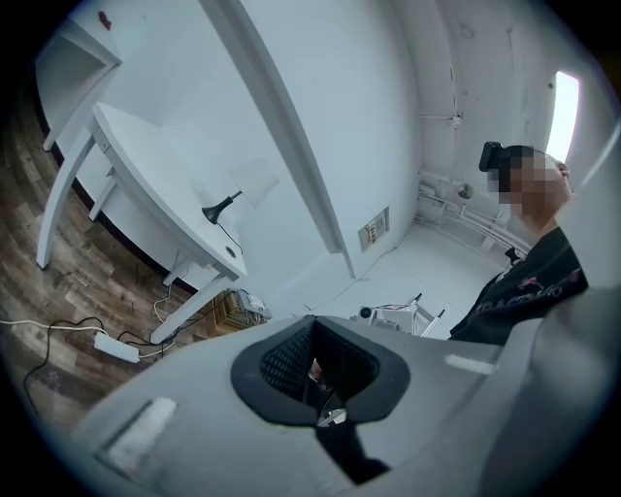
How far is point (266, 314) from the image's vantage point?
130.3cm

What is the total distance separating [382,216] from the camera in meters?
1.747

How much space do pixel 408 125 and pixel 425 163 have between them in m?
0.649

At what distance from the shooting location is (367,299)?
6.164 feet

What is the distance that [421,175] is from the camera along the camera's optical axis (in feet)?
5.614

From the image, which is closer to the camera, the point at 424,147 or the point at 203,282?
the point at 203,282

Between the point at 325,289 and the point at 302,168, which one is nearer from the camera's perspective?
the point at 302,168

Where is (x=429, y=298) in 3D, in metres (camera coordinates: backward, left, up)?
(-1.602, -1.565, -0.732)

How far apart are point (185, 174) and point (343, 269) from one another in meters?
1.851

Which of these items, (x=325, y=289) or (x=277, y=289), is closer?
(x=277, y=289)

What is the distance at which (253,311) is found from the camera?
115.5cm

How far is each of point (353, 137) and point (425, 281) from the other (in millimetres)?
2032

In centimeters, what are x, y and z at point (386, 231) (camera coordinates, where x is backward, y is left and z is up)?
(-195.4, -104.9, 17.9)

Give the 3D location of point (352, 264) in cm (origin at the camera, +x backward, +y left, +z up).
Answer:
(-181.0, -50.6, -25.8)

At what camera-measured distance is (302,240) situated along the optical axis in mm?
1384

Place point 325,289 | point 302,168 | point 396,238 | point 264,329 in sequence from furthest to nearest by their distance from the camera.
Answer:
point 396,238, point 325,289, point 302,168, point 264,329

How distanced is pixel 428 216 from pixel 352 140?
6.466 feet

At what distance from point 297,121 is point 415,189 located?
1968 millimetres

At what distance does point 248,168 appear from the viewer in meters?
0.556

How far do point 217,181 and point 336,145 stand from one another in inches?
33.18

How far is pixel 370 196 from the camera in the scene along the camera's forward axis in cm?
138.9

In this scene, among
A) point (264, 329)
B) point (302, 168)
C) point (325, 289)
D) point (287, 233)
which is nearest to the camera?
point (264, 329)

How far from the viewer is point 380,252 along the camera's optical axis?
2.120m
